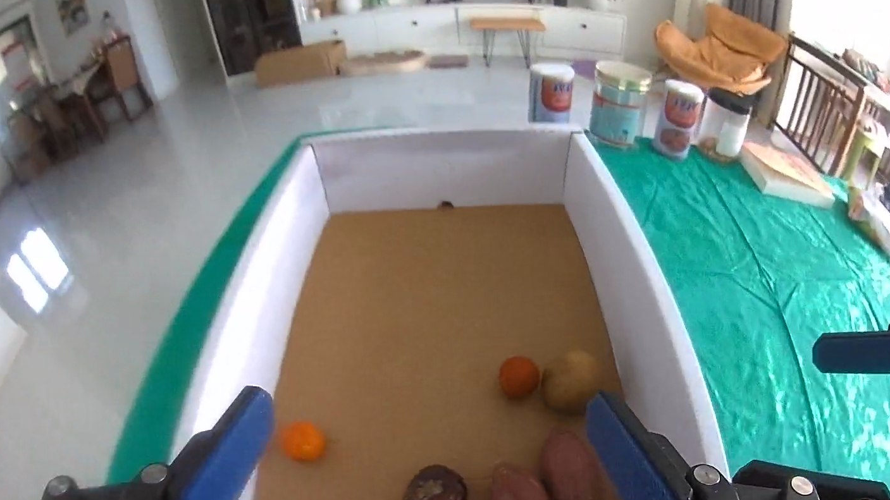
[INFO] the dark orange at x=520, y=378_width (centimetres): 3.3
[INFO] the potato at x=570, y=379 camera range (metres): 0.259
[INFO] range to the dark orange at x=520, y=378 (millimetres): 278
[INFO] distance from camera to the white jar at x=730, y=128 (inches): 18.3
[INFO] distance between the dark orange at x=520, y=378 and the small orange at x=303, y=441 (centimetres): 16.6
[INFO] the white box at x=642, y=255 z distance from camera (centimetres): 25.2
